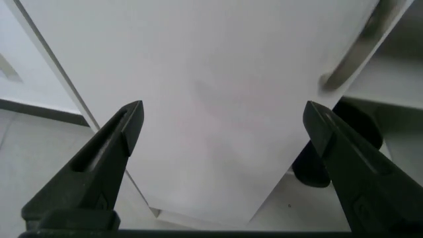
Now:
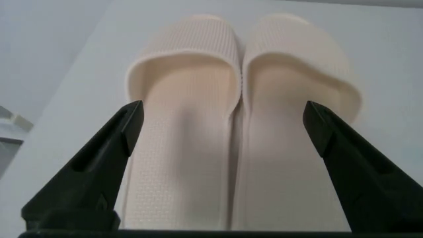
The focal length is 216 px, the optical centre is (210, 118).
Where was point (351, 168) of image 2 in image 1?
on the gripper
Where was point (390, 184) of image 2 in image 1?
on the gripper
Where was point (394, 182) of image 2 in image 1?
on the gripper
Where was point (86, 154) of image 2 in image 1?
on the gripper
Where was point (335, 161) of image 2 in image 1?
on the gripper
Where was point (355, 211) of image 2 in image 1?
on the gripper
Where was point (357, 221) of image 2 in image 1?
on the gripper
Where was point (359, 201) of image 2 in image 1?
on the gripper
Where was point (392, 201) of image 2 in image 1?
on the gripper
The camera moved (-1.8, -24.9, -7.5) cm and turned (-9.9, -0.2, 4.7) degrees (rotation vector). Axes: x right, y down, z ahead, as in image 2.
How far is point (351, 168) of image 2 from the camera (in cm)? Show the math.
Match in image 1: it moves with the camera, so can't triangulate
Estimated depth ≈ 8.2 cm
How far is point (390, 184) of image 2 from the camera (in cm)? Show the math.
Match in image 1: it moves with the camera, so can't triangulate
Estimated depth ≈ 7.1 cm
